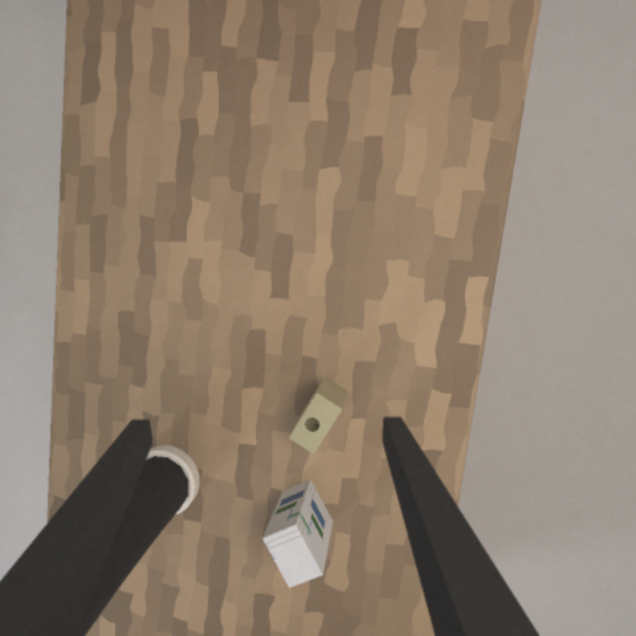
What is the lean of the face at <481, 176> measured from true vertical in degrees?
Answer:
90
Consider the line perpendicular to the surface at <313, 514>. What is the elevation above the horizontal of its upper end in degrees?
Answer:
0
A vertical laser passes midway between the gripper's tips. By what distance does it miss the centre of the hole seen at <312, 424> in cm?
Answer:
11
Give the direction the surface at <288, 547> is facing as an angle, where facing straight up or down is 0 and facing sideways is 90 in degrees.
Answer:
0
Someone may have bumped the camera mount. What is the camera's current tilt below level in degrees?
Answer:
80
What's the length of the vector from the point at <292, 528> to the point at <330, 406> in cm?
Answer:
13
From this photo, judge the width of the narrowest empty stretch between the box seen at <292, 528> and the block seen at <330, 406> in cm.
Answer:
7
